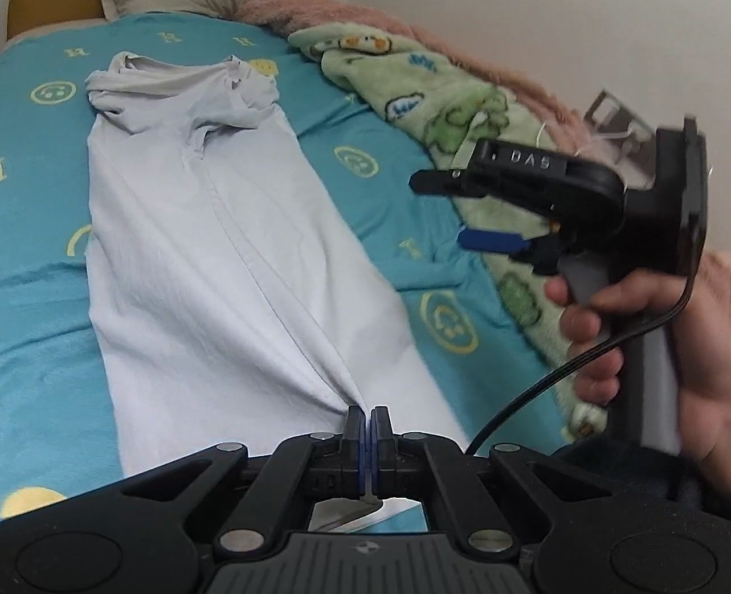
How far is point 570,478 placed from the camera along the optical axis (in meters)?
0.079

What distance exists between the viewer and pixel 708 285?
0.161m

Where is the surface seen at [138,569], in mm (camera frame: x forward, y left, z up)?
(46, 34, -40)

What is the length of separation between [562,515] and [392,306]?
0.989ft

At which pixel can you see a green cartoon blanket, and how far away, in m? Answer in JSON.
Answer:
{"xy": [438, 89], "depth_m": 0.730}

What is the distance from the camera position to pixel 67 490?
0.197 meters

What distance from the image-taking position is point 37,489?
18.8cm

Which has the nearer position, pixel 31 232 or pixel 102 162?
pixel 31 232

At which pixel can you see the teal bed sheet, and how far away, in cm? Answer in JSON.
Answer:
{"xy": [10, 271], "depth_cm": 26.8}

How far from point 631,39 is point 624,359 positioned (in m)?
0.859

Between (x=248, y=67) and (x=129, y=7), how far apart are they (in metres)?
0.456

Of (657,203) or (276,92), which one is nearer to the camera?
(657,203)

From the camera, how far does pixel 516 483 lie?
0.077 m

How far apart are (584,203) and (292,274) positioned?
0.783 feet

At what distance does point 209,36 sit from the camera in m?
0.748

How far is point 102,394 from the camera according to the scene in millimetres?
246

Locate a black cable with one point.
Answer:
(552,381)

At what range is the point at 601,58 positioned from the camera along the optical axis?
0.717 meters

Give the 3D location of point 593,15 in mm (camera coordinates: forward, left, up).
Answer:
(691, -503, 637)

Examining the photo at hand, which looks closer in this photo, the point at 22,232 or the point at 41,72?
the point at 22,232
